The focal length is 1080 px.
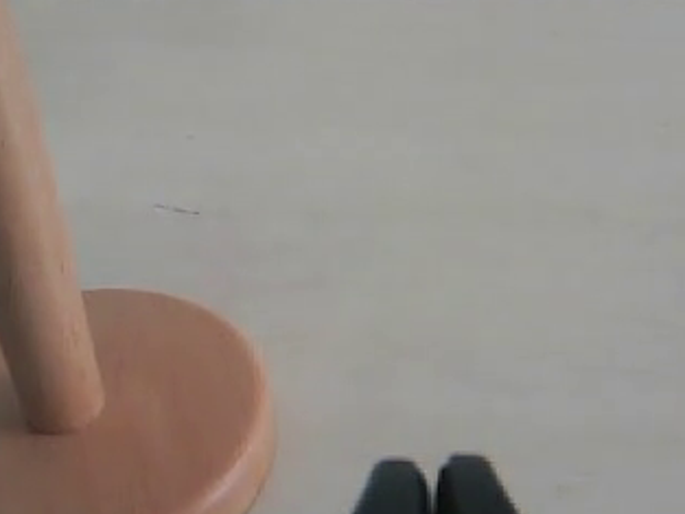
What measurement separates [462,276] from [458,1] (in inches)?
10.89

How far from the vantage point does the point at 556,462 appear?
1.137 feet

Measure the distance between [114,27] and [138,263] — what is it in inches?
9.42

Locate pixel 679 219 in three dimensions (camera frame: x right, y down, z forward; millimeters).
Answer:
(144, -16, 452)

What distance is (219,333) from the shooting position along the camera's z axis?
0.382m

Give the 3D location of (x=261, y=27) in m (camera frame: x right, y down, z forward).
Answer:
(-0.047, -0.134, 0.636)

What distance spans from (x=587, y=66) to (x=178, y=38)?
0.764ft

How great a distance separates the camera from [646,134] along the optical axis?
51.3 centimetres

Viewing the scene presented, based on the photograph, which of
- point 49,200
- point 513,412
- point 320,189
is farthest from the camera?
point 320,189

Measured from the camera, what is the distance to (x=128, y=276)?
0.445 metres

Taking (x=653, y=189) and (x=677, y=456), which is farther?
(x=653, y=189)

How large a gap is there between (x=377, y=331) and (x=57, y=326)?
124 mm

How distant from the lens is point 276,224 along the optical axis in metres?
0.468

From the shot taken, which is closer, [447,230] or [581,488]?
[581,488]

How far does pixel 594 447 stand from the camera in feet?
1.153

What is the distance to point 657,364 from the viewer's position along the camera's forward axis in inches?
14.99

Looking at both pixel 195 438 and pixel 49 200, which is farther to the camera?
pixel 195 438

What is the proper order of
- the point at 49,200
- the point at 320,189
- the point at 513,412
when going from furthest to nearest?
the point at 320,189
the point at 513,412
the point at 49,200

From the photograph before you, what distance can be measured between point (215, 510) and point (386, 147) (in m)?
0.236

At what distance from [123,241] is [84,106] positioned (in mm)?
130

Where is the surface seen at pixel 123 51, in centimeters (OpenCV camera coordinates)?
(-12.1, -11.5, 61.8)

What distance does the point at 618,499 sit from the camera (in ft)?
1.092

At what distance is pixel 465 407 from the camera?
1.214 feet
